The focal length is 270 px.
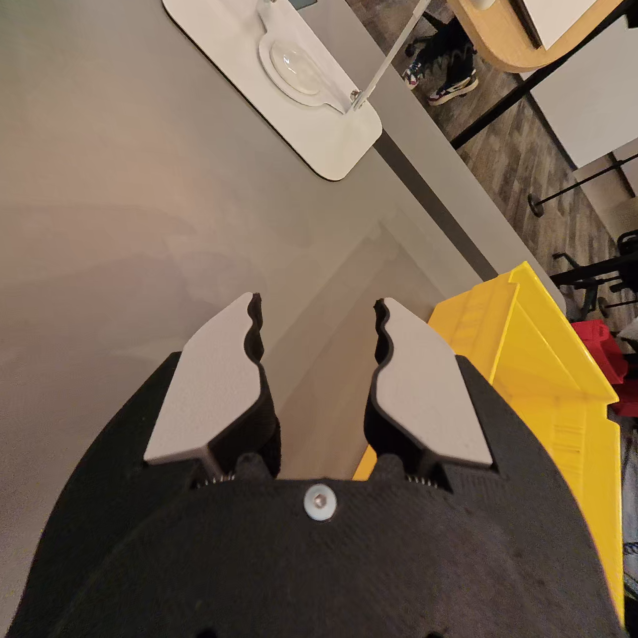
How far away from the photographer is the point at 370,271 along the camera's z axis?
0.30 m

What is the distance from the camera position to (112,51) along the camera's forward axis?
0.21 metres

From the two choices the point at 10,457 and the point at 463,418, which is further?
the point at 10,457

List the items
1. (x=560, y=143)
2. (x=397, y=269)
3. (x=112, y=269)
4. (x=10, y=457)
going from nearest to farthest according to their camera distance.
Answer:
(x=10, y=457)
(x=112, y=269)
(x=397, y=269)
(x=560, y=143)

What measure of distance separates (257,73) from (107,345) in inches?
11.59

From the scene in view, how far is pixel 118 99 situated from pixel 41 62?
43 mm

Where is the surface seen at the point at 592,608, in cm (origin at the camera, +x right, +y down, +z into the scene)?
(4.2, 4.5, 4.1)

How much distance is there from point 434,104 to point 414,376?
255.1 centimetres

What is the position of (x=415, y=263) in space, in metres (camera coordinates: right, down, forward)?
(0.123, -0.071, 0.341)

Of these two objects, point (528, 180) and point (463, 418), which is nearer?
point (463, 418)

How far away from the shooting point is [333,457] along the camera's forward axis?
22.6 cm

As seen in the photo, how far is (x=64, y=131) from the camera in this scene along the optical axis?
0.591 ft

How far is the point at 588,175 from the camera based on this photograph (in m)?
3.90

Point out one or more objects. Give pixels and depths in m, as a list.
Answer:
- yellow box (538, 372): 0.330 m

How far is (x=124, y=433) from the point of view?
6.4 centimetres

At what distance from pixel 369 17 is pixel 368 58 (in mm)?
2154

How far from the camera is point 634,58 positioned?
266.7cm

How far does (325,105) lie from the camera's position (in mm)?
314
